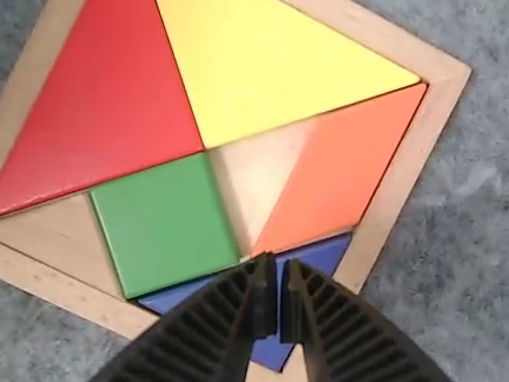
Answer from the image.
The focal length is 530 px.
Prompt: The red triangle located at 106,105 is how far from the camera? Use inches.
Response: about 6.5 inches

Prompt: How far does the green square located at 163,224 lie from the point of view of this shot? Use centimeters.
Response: about 16.7 centimeters

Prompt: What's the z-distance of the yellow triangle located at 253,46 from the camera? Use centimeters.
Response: about 16.5 centimeters

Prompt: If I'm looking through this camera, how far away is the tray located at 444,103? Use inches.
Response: about 6.8 inches

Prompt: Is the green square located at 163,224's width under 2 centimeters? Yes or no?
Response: no

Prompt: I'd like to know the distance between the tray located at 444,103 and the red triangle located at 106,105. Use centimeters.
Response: about 10.7 centimeters

